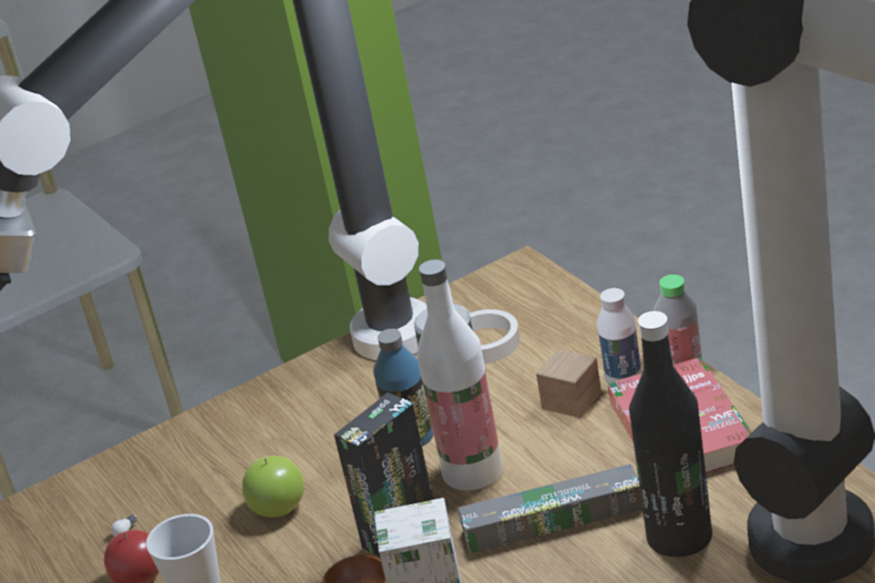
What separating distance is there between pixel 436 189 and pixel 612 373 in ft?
7.311

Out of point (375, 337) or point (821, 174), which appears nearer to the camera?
point (821, 174)

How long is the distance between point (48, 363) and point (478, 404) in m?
2.197

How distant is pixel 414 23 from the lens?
5360mm

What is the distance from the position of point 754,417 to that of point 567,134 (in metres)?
2.463

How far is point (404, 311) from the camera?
2460mm

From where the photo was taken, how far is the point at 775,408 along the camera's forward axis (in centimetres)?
189.4

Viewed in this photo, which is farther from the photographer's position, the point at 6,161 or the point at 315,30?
the point at 315,30

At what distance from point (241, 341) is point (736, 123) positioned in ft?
8.084

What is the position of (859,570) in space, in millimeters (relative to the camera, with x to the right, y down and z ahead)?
(461, 305, 1981)

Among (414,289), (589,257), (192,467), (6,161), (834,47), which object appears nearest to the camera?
(834,47)

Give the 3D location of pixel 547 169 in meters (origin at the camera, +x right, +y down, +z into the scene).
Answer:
(0.272, -0.302, 4.496)

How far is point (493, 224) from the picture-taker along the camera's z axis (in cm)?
432.0

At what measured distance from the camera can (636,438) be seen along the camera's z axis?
77.97 inches

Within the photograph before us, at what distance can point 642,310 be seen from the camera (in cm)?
391.6

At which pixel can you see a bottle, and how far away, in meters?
(668, 449), 1.963 meters

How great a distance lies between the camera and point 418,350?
6.999 ft

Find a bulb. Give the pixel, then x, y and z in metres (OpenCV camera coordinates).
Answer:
(123, 525), at (-0.387, 0.288, 2.235)

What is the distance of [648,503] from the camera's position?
2.023 meters
